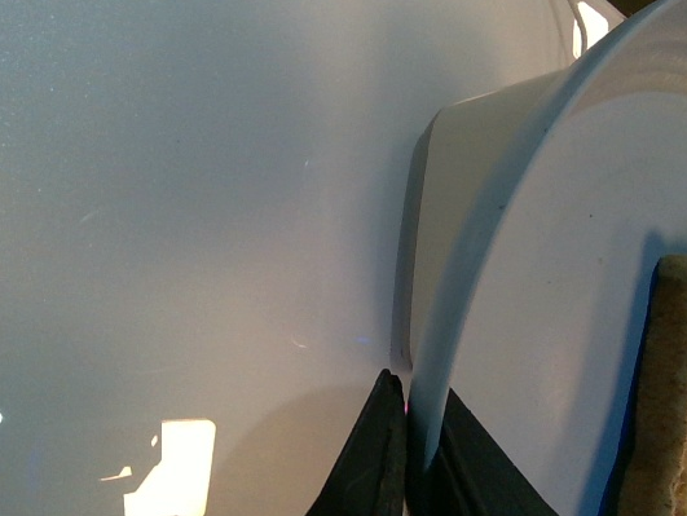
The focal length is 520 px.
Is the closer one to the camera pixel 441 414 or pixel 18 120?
pixel 441 414

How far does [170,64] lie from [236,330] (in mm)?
177

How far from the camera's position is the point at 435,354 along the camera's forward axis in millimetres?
85

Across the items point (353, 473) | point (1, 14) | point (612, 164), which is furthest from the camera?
point (1, 14)

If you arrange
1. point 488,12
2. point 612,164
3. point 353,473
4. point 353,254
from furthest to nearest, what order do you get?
point 488,12 → point 353,254 → point 612,164 → point 353,473

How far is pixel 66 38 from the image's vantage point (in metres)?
0.299

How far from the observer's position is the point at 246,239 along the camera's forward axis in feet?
1.180

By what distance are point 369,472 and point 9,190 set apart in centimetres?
28.5

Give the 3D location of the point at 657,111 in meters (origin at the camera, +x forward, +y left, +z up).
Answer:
(0.136, -0.084, 0.039)

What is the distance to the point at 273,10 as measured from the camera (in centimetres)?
37.6

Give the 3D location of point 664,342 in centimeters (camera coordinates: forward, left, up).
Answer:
(13.9, -8.9, -2.3)

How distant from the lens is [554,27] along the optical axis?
541 millimetres

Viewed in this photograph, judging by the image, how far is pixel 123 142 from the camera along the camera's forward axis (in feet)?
1.034

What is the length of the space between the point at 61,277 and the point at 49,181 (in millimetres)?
53

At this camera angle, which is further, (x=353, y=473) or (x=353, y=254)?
(x=353, y=254)

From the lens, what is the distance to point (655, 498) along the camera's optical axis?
127mm

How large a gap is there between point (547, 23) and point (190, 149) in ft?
1.328

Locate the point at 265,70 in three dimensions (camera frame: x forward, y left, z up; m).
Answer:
(0.371, 0.055, 0.132)

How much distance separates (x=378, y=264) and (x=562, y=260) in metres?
0.294

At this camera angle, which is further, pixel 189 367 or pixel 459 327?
pixel 189 367

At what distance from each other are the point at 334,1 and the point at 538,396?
1.211 ft

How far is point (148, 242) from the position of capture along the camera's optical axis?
32.2 cm

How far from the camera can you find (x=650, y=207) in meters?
0.142
